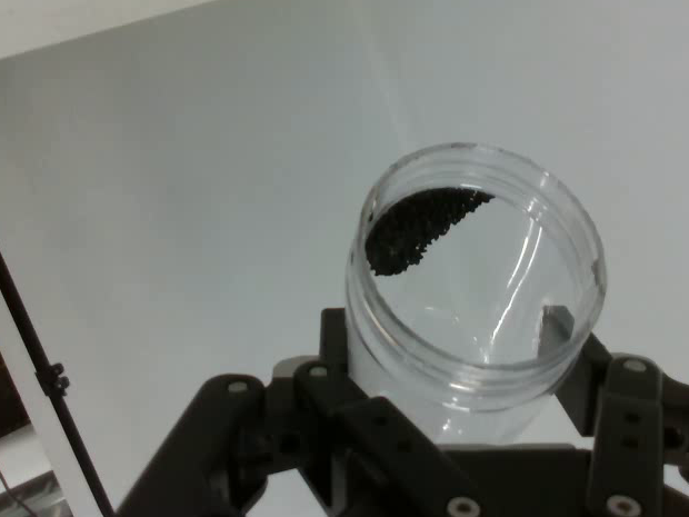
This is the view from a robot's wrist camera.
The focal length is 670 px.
Query: Let me know the depth of the spot at pixel (447, 133). (Unit: m)
Result: Approximately 1.008 m
Query: What depth does the camera see the spot at pixel (130, 202) at (m)?
Result: Approximately 1.053 m
Query: How far do you reckon the spot at pixel (206, 266) is from the spot at pixel (447, 133) (m)?
Result: Approximately 0.432 m
Query: Quick one: depth of the spot at pixel (308, 41) (m)?
Result: Approximately 1.015 m
Query: Which one's nearer, the spot at pixel (305, 59) or the spot at pixel (627, 86)?
Result: The spot at pixel (627, 86)
